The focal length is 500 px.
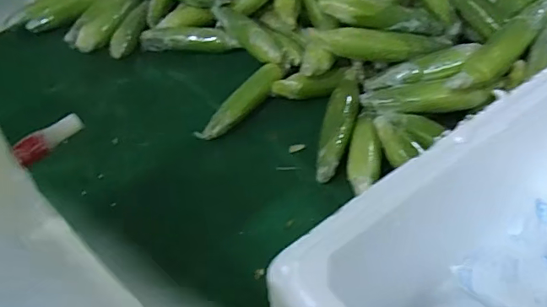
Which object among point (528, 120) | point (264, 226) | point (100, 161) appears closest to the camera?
point (528, 120)

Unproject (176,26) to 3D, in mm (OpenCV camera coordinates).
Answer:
(-214, -279, 1089)

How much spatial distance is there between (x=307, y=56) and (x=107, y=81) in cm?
45.5

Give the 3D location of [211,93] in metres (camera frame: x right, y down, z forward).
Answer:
(-0.131, -0.128, 1.049)

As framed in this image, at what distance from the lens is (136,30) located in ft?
3.731

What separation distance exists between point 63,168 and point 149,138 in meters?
0.164

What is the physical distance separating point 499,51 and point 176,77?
0.644 metres

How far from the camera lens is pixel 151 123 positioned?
3.242ft

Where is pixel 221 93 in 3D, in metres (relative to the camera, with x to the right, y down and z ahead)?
(-0.110, -0.128, 1.050)

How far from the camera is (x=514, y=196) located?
633 millimetres

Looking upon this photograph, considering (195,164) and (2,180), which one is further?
(195,164)

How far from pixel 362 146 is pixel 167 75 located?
1.597ft

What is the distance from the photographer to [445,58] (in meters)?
0.864

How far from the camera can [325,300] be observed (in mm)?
371

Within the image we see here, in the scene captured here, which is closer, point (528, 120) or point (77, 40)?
point (528, 120)

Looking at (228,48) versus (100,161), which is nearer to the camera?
(100,161)

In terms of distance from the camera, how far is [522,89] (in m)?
0.512

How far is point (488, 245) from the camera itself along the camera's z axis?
0.647m

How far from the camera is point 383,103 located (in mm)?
858

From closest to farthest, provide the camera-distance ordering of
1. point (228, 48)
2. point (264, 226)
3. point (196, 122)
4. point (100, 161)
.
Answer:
point (264, 226) < point (100, 161) < point (196, 122) < point (228, 48)

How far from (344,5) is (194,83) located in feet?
1.200

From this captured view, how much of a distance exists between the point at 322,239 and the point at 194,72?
760mm

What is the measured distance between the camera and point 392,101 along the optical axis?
0.856 m
